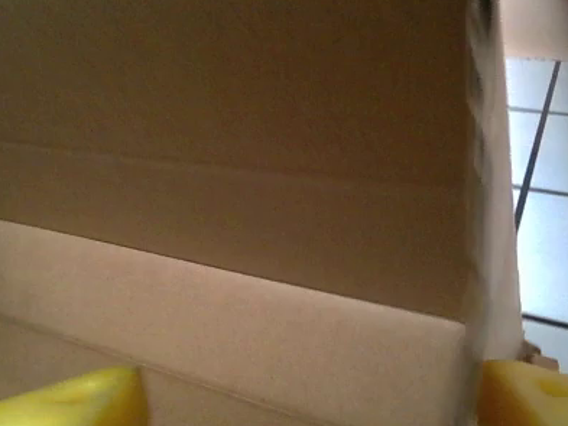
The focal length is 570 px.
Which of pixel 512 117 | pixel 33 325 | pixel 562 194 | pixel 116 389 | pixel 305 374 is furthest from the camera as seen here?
pixel 512 117

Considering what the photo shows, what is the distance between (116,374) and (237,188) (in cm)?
6.3

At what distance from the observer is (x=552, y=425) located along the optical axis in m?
0.07

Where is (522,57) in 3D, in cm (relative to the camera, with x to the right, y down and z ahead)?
(20.1, -13.2, 46.9)

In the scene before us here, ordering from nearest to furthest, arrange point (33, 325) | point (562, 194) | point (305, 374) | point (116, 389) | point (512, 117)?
point (116, 389)
point (305, 374)
point (33, 325)
point (562, 194)
point (512, 117)

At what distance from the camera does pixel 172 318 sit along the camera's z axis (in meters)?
0.23

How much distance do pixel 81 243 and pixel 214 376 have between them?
0.08 metres

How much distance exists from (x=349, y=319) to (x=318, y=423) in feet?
0.15

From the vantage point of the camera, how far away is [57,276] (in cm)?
25.6

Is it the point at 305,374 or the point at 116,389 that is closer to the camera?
the point at 116,389

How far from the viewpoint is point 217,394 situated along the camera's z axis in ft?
0.74

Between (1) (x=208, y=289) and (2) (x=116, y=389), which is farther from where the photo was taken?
(1) (x=208, y=289)

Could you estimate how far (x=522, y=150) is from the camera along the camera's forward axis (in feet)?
1.15

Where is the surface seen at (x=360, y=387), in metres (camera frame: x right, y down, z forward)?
(0.026, 0.059, 0.196)

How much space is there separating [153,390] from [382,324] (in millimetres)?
104

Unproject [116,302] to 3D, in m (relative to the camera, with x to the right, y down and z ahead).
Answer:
(-0.070, 0.037, 0.242)

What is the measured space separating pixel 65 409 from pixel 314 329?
0.13 meters

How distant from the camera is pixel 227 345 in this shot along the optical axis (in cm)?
21.9

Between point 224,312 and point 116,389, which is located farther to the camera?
point 224,312

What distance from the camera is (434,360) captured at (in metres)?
0.18

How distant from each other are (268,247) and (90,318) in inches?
4.67

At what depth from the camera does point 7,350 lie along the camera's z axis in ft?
0.85

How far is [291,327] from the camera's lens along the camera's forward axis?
202 mm
